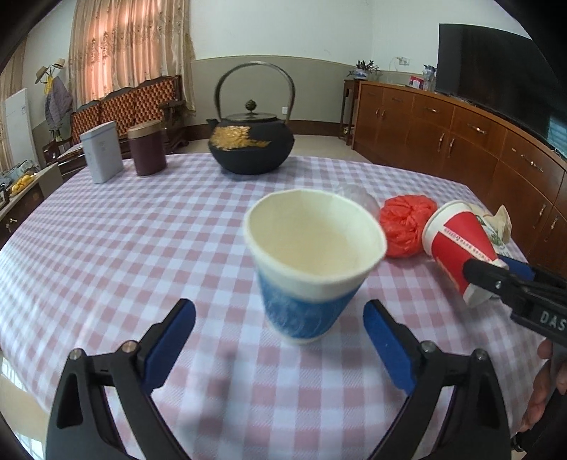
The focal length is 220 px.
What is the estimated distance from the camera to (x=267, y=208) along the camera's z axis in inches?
4.72

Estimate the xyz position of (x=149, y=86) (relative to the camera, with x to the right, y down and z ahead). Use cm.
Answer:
(-133.1, -160.8, 152.6)

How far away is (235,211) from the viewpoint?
0.850 feet

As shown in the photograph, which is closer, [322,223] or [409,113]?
[322,223]

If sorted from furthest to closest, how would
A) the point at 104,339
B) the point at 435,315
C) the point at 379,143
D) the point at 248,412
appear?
the point at 379,143 → the point at 435,315 → the point at 104,339 → the point at 248,412

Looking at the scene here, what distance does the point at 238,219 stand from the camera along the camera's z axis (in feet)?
0.813

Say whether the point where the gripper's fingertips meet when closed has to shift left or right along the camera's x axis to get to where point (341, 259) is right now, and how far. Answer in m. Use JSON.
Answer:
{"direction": "right", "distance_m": 0.040}

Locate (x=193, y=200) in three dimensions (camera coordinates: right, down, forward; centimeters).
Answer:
(-11.5, -5.5, 27.8)

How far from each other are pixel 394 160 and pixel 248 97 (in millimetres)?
1638

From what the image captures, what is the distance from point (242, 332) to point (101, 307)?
0.135 m

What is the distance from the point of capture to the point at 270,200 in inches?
4.78

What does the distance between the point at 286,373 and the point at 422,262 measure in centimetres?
18.1

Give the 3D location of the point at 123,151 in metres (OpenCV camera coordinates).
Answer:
(-1.403, -0.821, 1.484)

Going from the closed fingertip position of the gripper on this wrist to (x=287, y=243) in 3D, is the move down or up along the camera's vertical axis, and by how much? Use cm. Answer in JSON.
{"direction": "up", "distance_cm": 3.3}

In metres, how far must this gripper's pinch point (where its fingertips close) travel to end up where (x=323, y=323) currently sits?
0.033

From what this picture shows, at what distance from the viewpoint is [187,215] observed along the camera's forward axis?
0.826 ft

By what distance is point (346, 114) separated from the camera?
81.54 inches

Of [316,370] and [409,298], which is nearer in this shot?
[316,370]

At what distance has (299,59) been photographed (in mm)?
1712

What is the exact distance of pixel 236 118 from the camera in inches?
11.72

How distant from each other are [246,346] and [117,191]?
1.197 feet

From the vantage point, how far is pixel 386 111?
1.346m

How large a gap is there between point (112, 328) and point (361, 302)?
0.209 meters

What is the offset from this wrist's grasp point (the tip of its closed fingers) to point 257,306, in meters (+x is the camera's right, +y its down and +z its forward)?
(-0.015, 0.015, 0.030)

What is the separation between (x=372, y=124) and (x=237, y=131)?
1796mm

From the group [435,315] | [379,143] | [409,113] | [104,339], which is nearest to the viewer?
[104,339]
